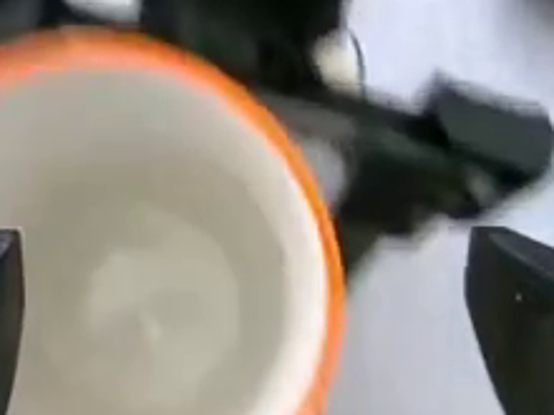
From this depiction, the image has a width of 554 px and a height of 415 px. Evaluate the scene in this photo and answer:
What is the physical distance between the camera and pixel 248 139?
0.150 m

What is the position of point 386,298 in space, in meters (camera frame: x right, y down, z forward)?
(0.056, 0.047, 0.453)

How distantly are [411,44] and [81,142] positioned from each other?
15.54 inches

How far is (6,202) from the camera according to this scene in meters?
0.157

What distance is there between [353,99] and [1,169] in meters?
0.106

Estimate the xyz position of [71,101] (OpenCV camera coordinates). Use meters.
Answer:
(-0.039, -0.020, 0.150)

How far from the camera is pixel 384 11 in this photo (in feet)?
1.750

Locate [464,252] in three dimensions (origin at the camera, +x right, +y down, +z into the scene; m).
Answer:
(0.099, 0.023, 0.462)

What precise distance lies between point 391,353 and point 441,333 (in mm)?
28

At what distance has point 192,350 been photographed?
170 millimetres

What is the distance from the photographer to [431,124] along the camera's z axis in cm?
21.4

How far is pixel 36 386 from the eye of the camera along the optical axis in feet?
0.537

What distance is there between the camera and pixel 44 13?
0.690 feet

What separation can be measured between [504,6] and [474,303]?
18.11 inches

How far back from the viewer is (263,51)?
0.215m

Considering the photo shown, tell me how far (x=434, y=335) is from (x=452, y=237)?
0.057m

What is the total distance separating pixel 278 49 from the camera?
214 millimetres
